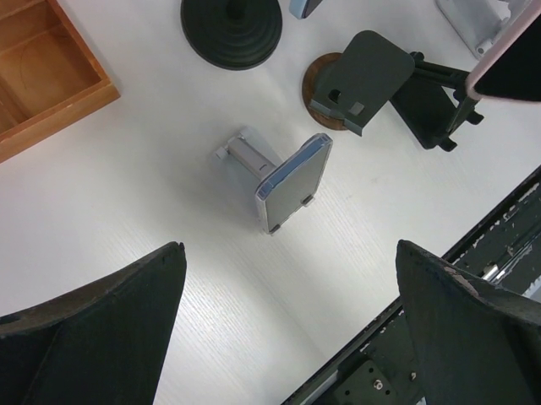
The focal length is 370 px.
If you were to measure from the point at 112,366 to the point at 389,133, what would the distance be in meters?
0.43

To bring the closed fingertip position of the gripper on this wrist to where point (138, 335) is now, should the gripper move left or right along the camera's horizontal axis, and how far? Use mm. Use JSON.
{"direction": "left", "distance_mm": 45}

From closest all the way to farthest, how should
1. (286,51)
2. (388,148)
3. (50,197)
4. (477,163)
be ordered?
(50,197) < (286,51) < (388,148) < (477,163)

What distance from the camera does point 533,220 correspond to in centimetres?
51.0

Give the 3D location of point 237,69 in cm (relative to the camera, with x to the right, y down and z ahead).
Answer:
(-3.6, -15.0, 41.3)

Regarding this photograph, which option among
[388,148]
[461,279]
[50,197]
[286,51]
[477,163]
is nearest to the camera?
[461,279]

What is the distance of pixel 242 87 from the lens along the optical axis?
418 mm

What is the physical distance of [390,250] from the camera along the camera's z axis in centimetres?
46.2

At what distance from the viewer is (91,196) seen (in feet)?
1.27

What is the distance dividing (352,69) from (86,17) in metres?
0.28

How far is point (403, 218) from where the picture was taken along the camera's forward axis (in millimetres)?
466

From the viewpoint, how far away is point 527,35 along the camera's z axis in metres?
0.23

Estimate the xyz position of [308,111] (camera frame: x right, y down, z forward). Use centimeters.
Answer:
(4.6, -10.8, 43.2)

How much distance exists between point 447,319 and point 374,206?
0.37 meters

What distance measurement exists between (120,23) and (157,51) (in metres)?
0.04

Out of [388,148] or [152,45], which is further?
[388,148]

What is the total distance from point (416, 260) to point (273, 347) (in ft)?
1.15

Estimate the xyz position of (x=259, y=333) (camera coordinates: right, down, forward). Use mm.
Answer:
(-12, 154, 427)

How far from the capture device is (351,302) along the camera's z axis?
45.2 centimetres

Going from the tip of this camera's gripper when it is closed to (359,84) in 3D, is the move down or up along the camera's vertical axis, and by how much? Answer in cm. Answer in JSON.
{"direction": "up", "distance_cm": 14.0}

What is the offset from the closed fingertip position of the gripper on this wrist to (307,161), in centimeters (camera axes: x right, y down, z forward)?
(2.0, -5.0, 12.4)

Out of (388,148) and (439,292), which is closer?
(439,292)

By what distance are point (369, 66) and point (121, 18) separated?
0.26m

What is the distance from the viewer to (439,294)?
101 millimetres

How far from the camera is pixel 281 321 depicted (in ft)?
1.42

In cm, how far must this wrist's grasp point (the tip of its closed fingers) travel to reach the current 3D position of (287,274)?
29.2

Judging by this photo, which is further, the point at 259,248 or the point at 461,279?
the point at 259,248
